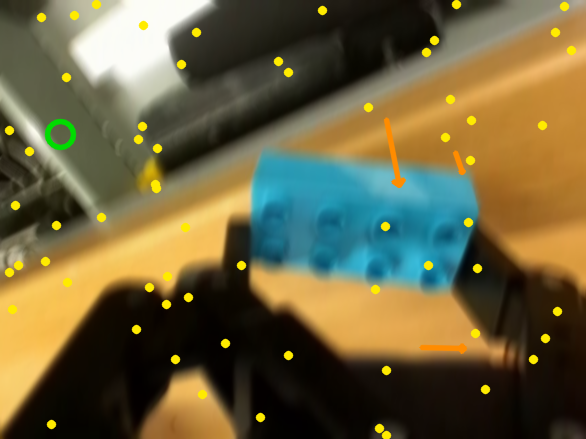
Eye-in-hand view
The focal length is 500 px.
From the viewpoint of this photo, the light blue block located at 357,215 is 0.142 metres away.
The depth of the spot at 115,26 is 0.299 metres.
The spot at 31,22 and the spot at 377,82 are 0.258 metres apart.
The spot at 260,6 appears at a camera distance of 0.279 metres.
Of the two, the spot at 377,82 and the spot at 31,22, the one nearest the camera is the spot at 377,82.
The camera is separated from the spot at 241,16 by 0.283 metres.
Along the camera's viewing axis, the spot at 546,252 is 0.183 metres out.
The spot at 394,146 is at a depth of 0.173 metres.
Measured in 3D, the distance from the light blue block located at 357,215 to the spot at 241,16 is 0.188 metres.
